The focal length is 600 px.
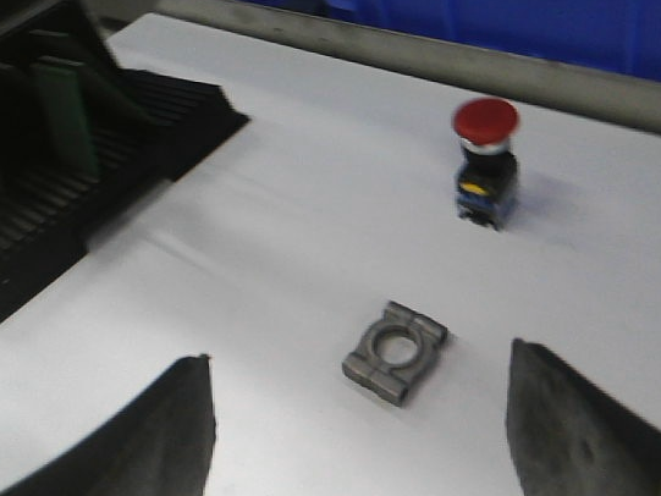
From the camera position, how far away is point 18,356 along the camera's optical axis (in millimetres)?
392

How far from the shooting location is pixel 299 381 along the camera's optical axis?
13.42 inches

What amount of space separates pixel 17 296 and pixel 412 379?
0.276 metres

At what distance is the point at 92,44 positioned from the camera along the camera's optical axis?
1.830ft

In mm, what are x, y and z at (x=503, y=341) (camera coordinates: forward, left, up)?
(335, -97, -52)

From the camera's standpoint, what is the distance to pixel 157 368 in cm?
36.6

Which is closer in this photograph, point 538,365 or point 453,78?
point 538,365

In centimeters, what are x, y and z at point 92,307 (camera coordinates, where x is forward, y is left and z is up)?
(41.0, 15.8, -3.9)

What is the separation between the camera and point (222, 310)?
38.7 cm

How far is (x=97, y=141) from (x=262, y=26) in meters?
0.219

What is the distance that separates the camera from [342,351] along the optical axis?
0.349 metres

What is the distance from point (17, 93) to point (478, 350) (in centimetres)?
43.6

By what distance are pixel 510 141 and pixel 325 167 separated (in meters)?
0.158

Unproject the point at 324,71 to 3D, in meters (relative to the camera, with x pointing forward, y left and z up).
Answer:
(0.553, 0.006, 0.163)

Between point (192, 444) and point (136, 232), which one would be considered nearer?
point (192, 444)

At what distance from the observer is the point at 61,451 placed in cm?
34.1

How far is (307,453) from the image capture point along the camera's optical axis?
0.312m

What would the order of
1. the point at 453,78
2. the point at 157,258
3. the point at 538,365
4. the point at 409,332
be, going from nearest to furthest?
the point at 538,365 → the point at 409,332 → the point at 157,258 → the point at 453,78

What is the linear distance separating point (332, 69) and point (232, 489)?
381mm

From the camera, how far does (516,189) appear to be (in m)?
0.392

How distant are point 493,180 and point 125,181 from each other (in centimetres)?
27.1

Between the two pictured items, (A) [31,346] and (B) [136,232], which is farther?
(B) [136,232]

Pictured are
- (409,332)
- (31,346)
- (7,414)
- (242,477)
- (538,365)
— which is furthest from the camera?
(31,346)
